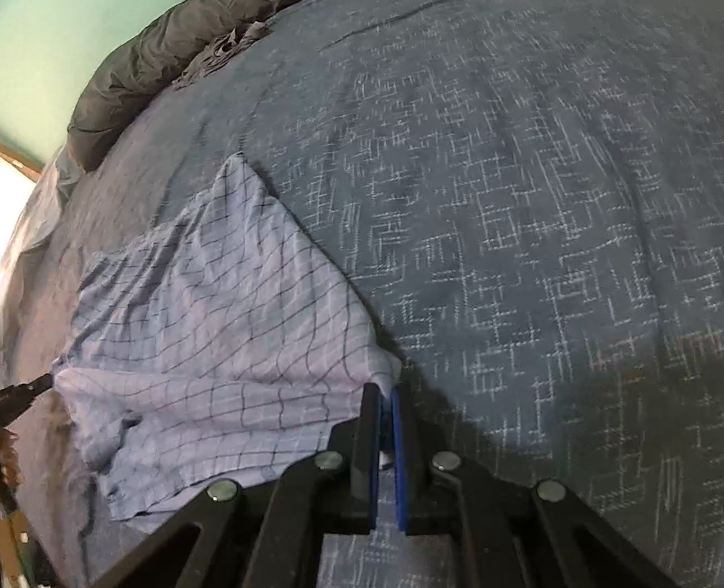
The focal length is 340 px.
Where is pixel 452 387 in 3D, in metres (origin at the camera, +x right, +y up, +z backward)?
(0.036, -0.038, -0.131)

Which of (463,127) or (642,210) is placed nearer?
(642,210)

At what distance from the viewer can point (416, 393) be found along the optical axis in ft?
0.45

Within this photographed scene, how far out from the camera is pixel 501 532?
0.169 ft

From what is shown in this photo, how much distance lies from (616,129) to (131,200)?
560mm

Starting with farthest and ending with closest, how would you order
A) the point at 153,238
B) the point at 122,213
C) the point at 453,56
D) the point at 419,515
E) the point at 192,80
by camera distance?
the point at 192,80, the point at 122,213, the point at 153,238, the point at 453,56, the point at 419,515

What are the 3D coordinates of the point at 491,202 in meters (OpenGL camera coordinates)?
(0.062, 0.045, -0.154)

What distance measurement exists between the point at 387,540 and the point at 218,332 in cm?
14.8

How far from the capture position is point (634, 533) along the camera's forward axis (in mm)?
69

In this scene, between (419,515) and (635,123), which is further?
(635,123)

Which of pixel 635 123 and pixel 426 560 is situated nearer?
pixel 426 560

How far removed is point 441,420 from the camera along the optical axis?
0.13 m

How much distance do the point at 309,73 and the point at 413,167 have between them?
22.4 cm

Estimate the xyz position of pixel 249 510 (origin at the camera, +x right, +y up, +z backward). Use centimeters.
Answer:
(-2.8, -5.1, -6.6)

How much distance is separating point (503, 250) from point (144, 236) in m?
0.33

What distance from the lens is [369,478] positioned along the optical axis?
76 millimetres

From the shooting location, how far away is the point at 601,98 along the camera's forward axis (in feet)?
0.47

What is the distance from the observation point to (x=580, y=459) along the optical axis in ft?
0.31

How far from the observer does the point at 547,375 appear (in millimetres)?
114

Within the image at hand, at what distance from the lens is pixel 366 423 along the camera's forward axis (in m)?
0.10

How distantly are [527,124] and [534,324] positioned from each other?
11.9 cm

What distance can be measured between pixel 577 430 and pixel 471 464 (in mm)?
58

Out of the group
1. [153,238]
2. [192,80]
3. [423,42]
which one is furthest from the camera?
[192,80]
